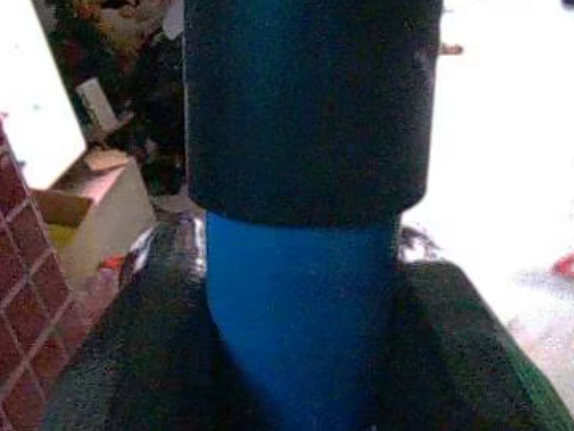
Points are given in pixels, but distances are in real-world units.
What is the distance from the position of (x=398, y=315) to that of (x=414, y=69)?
0.03m

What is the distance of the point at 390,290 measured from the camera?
70mm

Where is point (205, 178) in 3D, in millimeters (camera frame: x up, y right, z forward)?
(4, -8, 64)

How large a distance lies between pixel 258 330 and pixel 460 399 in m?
0.02

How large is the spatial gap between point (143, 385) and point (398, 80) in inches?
1.46

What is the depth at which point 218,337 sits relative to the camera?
0.225ft

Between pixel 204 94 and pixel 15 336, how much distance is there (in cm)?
46.2

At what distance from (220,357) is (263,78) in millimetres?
29

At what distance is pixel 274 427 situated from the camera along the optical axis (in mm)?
70

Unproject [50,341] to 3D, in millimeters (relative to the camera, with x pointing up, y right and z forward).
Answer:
(-104, -195, 518)

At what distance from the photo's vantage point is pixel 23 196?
522 mm

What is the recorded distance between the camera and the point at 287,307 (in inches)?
2.53

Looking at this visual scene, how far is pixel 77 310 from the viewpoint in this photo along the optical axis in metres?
0.57

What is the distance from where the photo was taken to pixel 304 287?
64mm

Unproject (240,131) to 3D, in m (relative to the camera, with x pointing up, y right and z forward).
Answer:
(0.008, -0.004, 0.061)

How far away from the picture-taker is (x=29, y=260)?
512mm

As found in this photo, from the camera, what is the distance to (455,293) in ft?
0.25
